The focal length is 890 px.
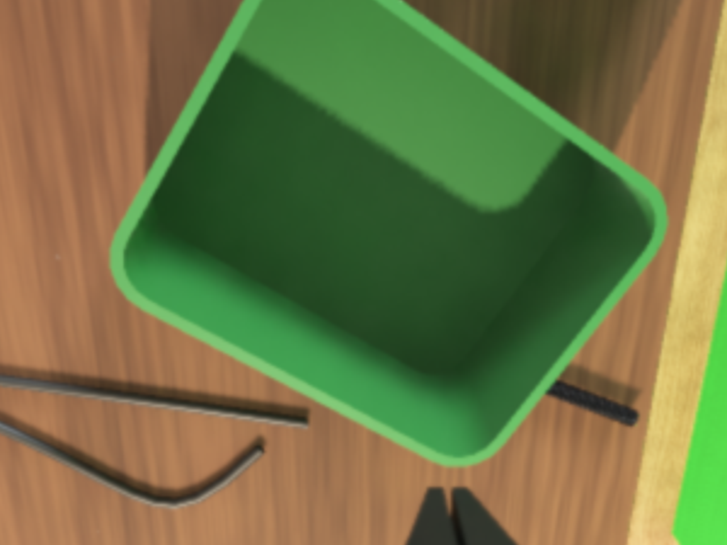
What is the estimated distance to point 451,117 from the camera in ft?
1.332

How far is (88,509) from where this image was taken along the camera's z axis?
0.468 metres

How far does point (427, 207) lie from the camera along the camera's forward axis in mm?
419

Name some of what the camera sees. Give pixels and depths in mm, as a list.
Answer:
- bolt [592,403]: 452 mm
- bin [381,216]: 420 mm

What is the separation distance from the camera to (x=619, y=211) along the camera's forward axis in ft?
1.255

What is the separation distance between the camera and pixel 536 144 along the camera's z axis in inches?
16.24
